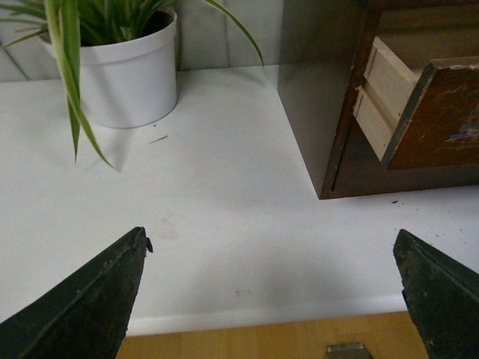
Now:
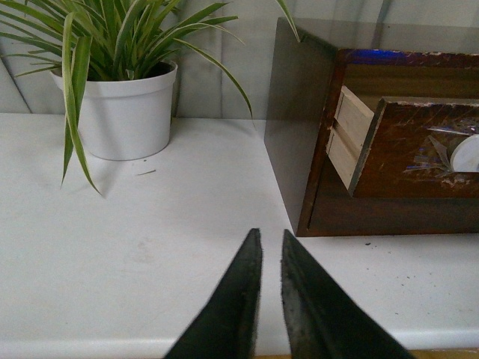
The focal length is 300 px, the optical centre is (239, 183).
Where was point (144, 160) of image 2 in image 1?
[154, 125]
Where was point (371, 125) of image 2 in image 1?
[413, 93]
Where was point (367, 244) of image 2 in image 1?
[394, 202]
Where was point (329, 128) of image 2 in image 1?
[358, 88]
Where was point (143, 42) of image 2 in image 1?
out of view
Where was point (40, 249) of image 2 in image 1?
[66, 232]
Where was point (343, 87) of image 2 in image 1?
[376, 40]
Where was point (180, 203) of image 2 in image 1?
[197, 170]
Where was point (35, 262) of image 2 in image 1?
[65, 246]
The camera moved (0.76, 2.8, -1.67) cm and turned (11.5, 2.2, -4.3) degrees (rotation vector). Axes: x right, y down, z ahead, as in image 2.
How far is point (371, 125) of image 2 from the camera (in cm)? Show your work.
Match in image 1: (413, 93)
Lens distortion: small
With the camera's turn undone = (413, 93) rotated by (-11.5, -2.2, 4.3) degrees = (396, 169)
Disparity in y = 169 - 125 = 44 px
Pixels from centre = 169 - 183 = -14 px
Depth = (focal length × move down - pixels from centre × move ahead) / disparity = (300 × 2.8 - (-14) × (-1.67)) / 44 = (840 - 23.38) / 44 = 816.62 / 44 = 18.6 cm
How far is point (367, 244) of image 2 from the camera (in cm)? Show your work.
Match in image 1: (394, 202)
Lens distortion: small
With the camera's turn undone = (394, 202) rotated by (-11.5, -2.2, 4.3) degrees = (381, 275)
Disparity in y = 275 - 244 = 31 px
Pixels from centre = 275 - 183 = 92 px
Depth = (focal length × move down - pixels from centre × move ahead) / disparity = (300 × 2.8 - 92 × (-1.67)) / 31 = (840 - (-153.64)) / 31 = 993.64 / 31 = 32.1 cm
